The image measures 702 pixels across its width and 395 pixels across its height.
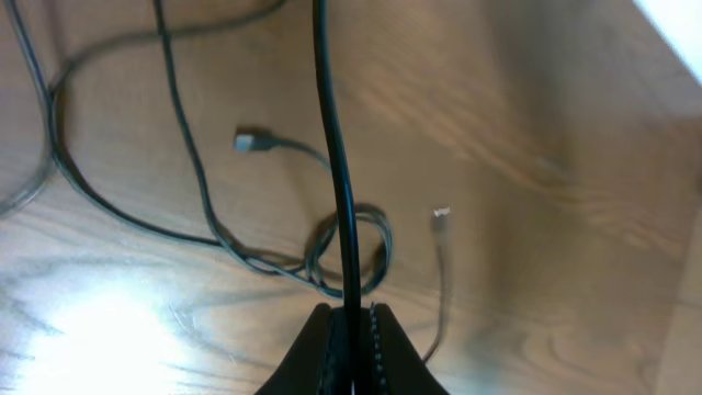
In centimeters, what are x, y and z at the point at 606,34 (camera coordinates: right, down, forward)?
(36.9, -23.9, 51.5)

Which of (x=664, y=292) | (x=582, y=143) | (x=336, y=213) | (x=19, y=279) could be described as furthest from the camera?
(x=664, y=292)

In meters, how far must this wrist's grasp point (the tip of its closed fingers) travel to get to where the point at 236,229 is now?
0.218

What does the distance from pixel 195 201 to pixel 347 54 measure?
18.3cm

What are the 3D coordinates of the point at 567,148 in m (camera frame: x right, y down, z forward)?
(0.300, -0.069, 0.495)

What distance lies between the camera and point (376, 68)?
1.112 ft

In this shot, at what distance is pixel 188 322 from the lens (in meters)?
0.281

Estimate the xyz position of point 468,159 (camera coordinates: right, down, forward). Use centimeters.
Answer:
(13.2, -4.4, 40.7)

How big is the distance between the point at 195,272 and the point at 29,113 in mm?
150

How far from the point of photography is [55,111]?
22.9 cm

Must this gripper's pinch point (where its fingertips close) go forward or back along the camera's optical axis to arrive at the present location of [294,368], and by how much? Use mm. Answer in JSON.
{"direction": "back", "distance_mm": 34}

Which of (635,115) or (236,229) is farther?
(635,115)

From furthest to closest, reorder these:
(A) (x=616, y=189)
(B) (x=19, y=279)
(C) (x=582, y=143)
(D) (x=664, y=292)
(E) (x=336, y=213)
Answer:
(D) (x=664, y=292)
(A) (x=616, y=189)
(C) (x=582, y=143)
(E) (x=336, y=213)
(B) (x=19, y=279)

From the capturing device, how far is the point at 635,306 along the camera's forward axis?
0.641m

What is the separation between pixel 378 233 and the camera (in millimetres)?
359

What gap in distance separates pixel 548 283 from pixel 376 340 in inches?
20.44

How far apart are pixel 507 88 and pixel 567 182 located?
0.179 m

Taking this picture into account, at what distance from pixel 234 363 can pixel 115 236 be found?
14.2cm

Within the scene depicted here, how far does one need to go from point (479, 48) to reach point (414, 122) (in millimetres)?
126

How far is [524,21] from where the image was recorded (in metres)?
0.430

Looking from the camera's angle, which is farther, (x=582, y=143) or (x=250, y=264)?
(x=582, y=143)

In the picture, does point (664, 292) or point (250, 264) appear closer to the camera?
point (250, 264)

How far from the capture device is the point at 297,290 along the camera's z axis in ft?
1.060

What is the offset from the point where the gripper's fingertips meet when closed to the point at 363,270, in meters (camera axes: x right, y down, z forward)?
(0.011, 0.038, 0.259)

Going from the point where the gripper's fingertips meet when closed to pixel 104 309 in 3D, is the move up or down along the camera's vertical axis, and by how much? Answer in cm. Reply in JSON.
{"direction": "down", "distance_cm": 4.7}

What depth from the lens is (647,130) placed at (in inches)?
23.61

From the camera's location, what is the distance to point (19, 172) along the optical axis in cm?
22.4
